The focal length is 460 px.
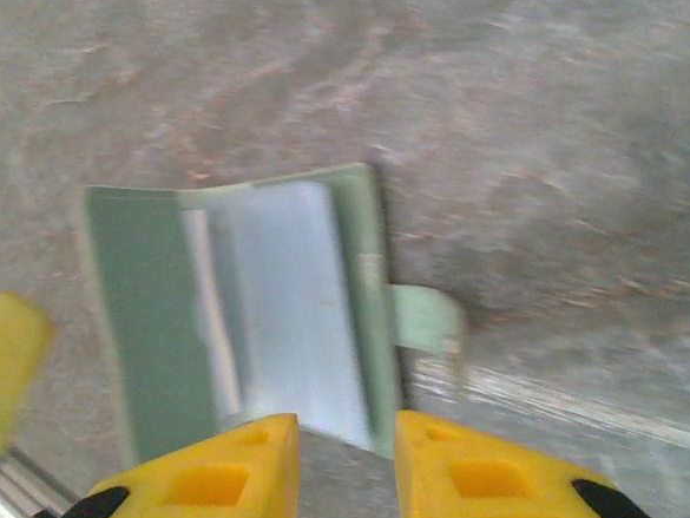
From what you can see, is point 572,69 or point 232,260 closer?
point 572,69

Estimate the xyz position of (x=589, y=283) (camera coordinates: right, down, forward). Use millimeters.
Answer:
(65, 7, 123)

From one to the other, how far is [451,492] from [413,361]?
0.319 ft

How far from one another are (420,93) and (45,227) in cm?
27.8

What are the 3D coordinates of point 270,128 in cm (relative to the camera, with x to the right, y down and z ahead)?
(-2.8, -5.0, 17.6)

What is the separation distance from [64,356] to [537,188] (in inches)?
13.15

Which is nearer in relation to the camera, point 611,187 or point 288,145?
point 611,187

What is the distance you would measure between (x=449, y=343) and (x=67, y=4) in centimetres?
25.9

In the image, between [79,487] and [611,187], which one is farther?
[79,487]

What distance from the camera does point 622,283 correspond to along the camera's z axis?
0.388 feet

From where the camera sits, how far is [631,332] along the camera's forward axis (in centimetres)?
11.9

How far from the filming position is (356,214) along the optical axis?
16.1 centimetres

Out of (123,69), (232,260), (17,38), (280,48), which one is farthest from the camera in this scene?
(17,38)

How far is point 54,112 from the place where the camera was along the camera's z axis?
269 millimetres

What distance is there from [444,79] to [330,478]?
16.0 cm

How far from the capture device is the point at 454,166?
0.453 ft

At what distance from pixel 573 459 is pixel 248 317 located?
129 millimetres

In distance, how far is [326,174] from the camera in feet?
0.542

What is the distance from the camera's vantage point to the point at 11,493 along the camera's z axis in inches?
18.21

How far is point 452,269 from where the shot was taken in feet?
0.474

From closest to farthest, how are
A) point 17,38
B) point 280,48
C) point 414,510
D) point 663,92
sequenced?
point 414,510, point 663,92, point 280,48, point 17,38

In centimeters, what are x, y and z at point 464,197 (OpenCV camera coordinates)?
(3.6, -1.8, 13.8)

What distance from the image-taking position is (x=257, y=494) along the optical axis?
0.062 metres
